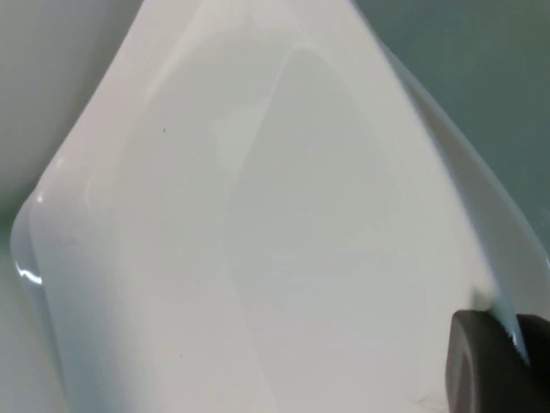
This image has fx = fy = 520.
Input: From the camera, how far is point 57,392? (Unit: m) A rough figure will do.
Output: 0.29 metres.
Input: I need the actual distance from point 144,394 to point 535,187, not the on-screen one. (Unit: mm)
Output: Around 217 millimetres, point to point.
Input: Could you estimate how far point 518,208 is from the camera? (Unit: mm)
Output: The camera is 206 millimetres from point 518,208.
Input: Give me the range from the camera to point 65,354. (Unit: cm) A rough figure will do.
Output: Looks like 30 centimetres.
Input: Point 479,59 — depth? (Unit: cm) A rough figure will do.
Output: 22 centimetres from the camera.
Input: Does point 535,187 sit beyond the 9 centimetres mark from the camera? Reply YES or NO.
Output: YES.
